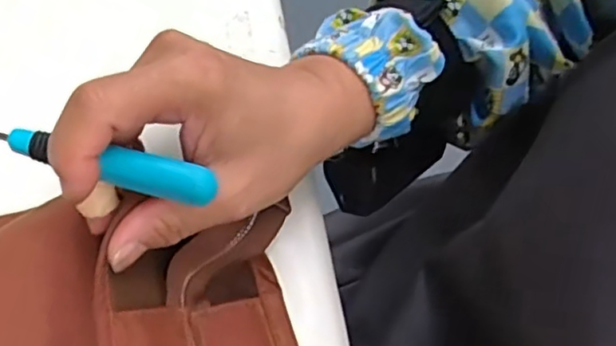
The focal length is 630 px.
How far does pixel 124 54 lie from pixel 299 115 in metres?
0.20

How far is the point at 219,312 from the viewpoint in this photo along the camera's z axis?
26.8 cm

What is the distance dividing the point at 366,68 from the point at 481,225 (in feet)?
0.28

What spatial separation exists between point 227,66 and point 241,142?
2.8 centimetres

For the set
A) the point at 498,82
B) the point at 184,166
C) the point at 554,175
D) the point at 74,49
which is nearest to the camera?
the point at 184,166

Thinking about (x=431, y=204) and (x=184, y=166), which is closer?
(x=184, y=166)

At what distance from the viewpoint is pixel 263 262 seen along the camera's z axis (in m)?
0.28

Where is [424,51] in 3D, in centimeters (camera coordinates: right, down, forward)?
(4.8, -5.1, 27.1)

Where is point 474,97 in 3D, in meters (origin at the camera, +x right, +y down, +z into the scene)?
(0.078, -0.036, 0.306)

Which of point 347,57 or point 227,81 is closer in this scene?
point 227,81

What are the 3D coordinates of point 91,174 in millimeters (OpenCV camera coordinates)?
(-73, 0, 204)

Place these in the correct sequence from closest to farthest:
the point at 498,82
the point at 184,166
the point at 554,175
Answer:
1. the point at 184,166
2. the point at 554,175
3. the point at 498,82

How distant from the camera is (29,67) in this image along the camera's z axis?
1.241 ft

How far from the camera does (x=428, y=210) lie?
1.323 ft

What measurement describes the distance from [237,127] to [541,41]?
149 millimetres

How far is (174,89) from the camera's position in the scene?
0.21m

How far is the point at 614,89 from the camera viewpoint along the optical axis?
0.819ft

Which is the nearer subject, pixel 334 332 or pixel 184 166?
pixel 184 166

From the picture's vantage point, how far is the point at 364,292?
40.6 centimetres

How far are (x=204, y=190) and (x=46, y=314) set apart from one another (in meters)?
0.08

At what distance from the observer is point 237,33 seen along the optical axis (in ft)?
1.10

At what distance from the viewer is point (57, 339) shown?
23.3cm

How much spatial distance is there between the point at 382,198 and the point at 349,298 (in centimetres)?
10.4
